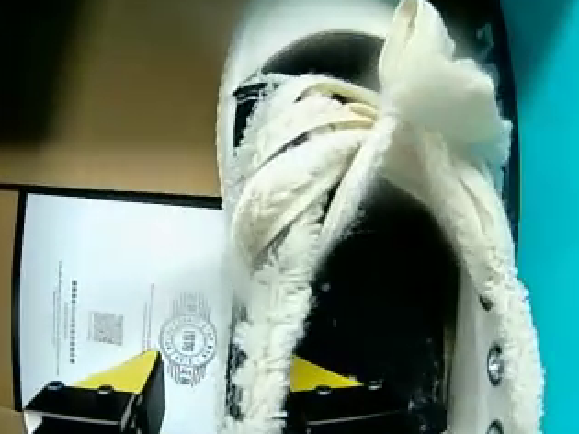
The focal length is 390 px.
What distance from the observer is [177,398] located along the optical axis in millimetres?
153

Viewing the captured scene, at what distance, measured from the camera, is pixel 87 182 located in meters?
0.152

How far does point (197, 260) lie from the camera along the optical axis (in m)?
0.157

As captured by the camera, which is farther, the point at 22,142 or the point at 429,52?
the point at 22,142

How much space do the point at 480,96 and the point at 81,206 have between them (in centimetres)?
15.5

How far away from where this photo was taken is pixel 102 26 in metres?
0.154

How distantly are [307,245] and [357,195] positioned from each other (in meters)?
0.014

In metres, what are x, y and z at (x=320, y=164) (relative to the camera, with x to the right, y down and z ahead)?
(0.006, -0.010, 0.076)

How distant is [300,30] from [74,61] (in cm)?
11.5

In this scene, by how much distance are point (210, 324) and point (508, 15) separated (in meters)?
0.195

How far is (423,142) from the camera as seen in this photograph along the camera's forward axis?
3.25 inches

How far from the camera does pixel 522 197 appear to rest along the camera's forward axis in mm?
138

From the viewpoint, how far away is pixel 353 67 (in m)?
0.108

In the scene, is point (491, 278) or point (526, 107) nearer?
point (491, 278)

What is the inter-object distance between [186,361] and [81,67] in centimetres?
14.3

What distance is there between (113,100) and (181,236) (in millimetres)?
69

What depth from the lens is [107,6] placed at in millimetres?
155

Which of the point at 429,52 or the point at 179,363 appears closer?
the point at 429,52

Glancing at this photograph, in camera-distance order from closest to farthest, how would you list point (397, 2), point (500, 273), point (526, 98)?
point (500, 273) < point (397, 2) < point (526, 98)

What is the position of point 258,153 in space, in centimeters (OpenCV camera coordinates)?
(-0.7, -1.4, 8.2)

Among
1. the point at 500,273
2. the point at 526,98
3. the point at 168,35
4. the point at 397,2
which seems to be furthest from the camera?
the point at 168,35

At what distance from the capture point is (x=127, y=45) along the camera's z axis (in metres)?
0.155

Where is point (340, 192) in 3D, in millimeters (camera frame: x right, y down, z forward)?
(10, -5, 75)
